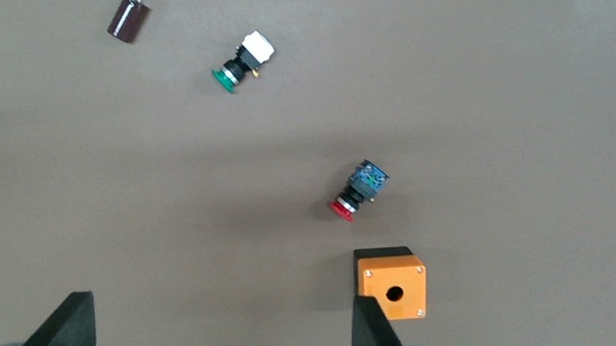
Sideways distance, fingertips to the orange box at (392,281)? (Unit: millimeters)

184 millimeters to the right

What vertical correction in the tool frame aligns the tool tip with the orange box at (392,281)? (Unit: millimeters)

155 millimeters down

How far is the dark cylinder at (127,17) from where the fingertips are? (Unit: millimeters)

448 millimeters

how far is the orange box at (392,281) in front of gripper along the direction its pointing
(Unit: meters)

0.364 meters

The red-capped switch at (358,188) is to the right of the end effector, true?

Yes

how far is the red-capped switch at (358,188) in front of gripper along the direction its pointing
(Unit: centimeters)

39.5 centimeters

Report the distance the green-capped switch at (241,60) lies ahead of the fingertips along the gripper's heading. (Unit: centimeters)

39.2 centimeters

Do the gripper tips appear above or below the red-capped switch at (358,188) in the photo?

Below

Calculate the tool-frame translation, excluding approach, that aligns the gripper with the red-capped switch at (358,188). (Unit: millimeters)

145 millimeters to the right and 43 millimeters down

